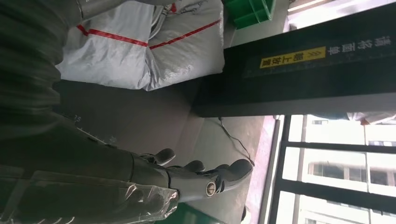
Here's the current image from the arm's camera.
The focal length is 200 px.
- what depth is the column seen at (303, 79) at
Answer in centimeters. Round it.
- 25 cm
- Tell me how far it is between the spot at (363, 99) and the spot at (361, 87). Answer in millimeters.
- 13 mm
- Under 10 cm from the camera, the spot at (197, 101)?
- nope
